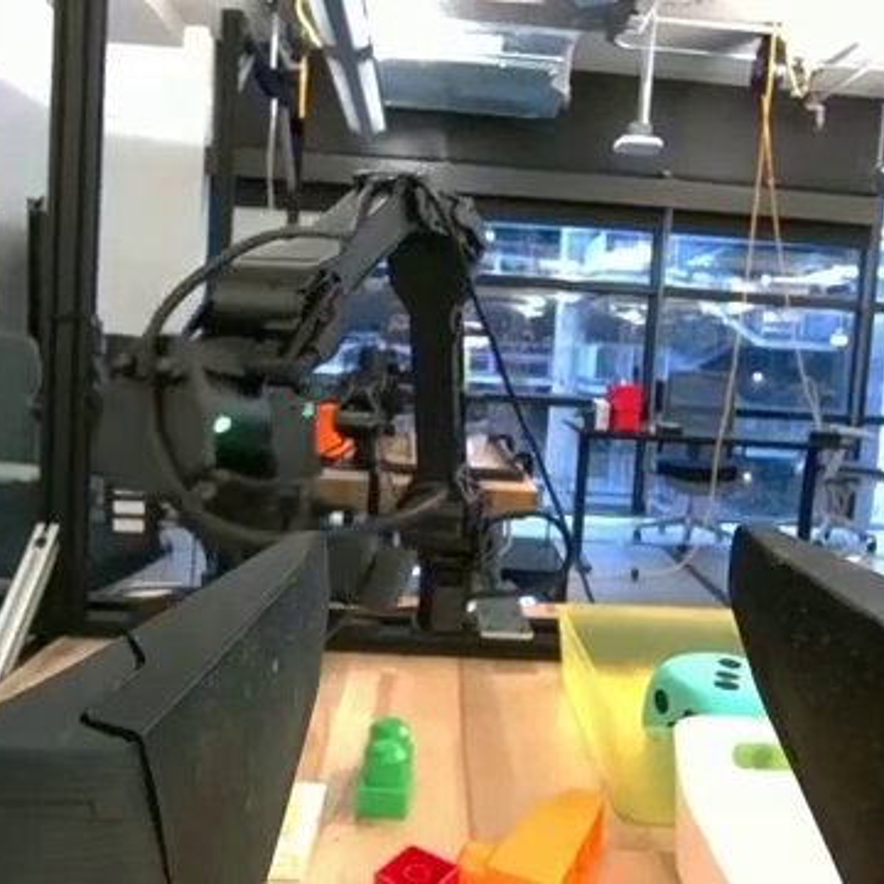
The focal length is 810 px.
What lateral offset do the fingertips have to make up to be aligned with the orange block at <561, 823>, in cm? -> For the orange block at <561, 823>: 3.8 cm right.
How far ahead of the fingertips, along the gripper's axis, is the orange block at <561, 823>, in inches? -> I'd say 9.6 in.
